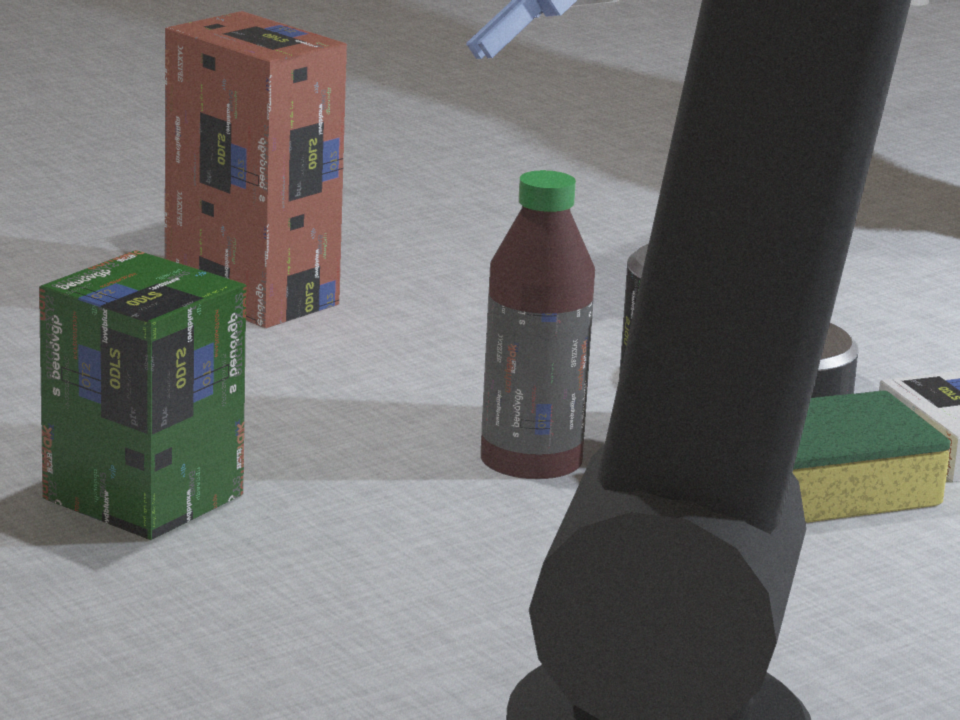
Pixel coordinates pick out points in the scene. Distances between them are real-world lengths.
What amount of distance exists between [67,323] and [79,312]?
12 mm

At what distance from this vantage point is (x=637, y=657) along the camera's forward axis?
1101 mm

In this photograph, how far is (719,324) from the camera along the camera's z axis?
3.470 feet

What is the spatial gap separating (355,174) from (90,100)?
10.22 inches

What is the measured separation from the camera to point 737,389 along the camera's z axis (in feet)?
3.501

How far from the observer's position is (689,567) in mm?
1081

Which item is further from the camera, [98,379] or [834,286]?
[98,379]

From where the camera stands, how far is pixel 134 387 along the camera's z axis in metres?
1.351

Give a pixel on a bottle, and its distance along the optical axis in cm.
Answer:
[538, 336], 143.6 cm

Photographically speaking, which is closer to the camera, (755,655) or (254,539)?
(755,655)

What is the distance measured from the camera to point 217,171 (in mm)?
1647

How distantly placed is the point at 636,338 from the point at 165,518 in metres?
0.379

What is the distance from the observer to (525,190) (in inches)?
56.13

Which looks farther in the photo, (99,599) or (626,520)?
(99,599)

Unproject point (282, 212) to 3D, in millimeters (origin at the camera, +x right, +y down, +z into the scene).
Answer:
(-120, -90, 1634)

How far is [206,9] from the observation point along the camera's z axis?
233.7cm

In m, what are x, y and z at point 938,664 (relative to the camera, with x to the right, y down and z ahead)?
(0.220, 0.146, 1.293)

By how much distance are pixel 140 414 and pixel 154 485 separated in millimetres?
39
